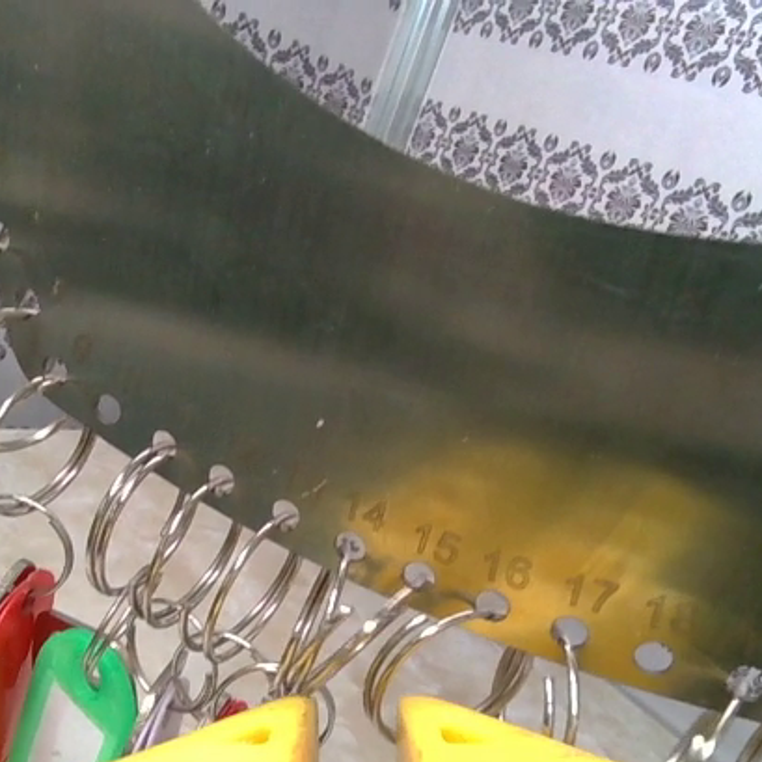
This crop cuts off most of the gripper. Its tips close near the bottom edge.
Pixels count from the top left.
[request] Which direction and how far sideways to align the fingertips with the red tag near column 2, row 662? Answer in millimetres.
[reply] Left by 55 millimetres.
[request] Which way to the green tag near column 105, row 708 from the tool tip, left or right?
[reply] Left.
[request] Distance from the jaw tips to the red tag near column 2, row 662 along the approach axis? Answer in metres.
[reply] Roughly 0.019 metres.
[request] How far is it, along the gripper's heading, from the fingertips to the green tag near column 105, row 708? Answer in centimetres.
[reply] Roughly 1.3 centimetres.
